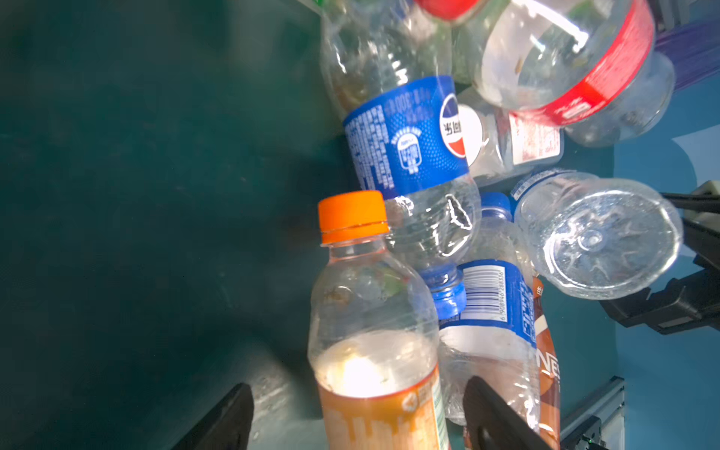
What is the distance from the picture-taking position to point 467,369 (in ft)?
0.44

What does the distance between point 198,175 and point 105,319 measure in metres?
0.06

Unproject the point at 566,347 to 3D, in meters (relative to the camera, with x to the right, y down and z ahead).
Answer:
(0.293, 0.131, 0.347)

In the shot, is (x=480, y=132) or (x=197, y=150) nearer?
(x=197, y=150)

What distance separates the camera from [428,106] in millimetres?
107

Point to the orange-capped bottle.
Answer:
(374, 312)

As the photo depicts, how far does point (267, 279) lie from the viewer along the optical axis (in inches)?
4.82

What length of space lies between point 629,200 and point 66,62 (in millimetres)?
246

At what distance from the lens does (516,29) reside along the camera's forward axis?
10.3 cm

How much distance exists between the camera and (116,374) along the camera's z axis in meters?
0.09

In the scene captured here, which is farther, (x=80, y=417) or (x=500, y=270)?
(x=500, y=270)

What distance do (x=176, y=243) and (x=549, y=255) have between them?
19.2cm

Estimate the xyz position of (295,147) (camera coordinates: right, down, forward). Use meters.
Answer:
(-0.031, -0.047, 0.131)

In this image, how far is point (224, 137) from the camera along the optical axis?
0.11 m

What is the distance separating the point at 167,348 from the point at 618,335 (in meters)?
0.72

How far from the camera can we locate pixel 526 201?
179 millimetres

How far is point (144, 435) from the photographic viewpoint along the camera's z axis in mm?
95

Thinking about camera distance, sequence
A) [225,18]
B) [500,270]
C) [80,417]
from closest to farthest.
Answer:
[80,417]
[225,18]
[500,270]
